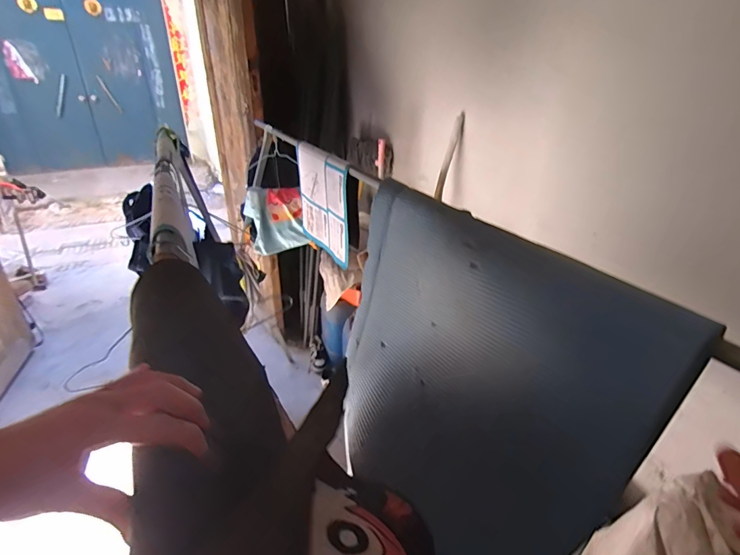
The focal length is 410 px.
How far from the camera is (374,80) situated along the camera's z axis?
2050 millimetres

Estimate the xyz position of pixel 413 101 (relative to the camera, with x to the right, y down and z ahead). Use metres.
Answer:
(0.195, -0.787, 1.836)

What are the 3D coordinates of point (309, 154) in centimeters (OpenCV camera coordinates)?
(-19.3, -39.4, 131.3)

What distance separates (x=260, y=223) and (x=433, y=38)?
3.422 ft

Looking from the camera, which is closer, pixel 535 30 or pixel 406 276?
pixel 406 276

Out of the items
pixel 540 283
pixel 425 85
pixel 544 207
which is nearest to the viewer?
pixel 540 283

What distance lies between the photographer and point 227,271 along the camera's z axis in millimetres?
1130

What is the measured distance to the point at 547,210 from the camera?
130.2 cm

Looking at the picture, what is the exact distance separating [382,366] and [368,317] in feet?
0.437

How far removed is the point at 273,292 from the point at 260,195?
30.90 inches

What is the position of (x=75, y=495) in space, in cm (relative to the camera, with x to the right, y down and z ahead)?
(-18.8, 13.9, 26.3)

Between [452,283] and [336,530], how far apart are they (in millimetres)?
447

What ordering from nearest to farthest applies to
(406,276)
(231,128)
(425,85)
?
(406,276), (425,85), (231,128)

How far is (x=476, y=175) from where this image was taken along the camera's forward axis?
59.20 inches

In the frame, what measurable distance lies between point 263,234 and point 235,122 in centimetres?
75.1

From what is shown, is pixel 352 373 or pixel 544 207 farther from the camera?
pixel 544 207

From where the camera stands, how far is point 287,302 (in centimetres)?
233.2

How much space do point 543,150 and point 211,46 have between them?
1.625 metres

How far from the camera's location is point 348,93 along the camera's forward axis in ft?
7.535

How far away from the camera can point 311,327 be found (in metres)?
2.305

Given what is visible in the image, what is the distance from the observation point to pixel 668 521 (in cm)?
80.5

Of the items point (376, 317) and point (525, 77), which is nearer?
point (376, 317)

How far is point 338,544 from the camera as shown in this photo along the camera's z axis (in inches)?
12.63
